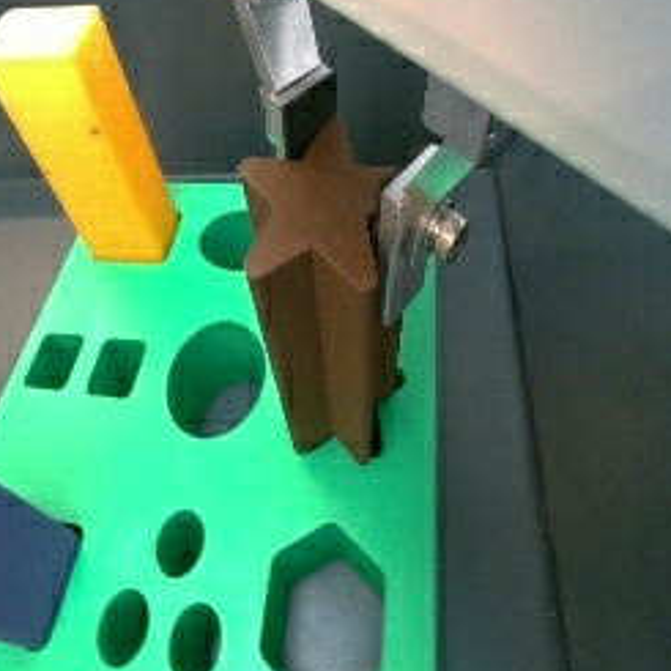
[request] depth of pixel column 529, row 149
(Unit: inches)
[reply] 12.2 in.
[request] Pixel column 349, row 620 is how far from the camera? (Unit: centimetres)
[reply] Maybe 20.9 cm.
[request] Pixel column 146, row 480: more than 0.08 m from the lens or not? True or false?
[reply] true
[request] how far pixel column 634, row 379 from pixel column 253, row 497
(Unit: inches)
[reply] Looks like 7.3 in.
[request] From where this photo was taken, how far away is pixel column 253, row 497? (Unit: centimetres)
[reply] Around 19.4 cm.
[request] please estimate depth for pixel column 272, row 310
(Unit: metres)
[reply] I'd say 0.136 m.
